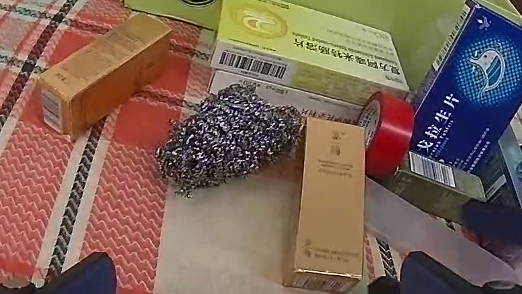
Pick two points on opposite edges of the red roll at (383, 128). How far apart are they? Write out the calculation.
Actual size ≈ 4.6 cm
Opposite edges: (371, 176), (393, 95)
Size in pixels = √((393 − 371)² + (176 − 95)²) = 84 px
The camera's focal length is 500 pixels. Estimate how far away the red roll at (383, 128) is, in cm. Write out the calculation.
Depth = focal length × actual size / size in pixels = 500 × 4.6 / 84 = 27.4 cm
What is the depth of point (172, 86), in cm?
28.8
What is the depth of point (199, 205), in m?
0.23
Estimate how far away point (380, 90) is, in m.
0.29
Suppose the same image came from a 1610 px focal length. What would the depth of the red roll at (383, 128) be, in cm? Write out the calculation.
Depth = focal length × actual size / size in pixels = 1610 × 4.6 / 84 = 88.2 cm
